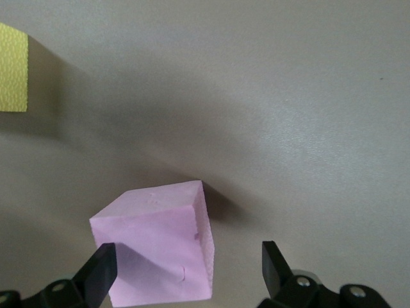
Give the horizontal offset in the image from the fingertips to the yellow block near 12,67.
13.2 centimeters left
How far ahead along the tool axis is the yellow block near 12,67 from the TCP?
about 3.3 centimeters
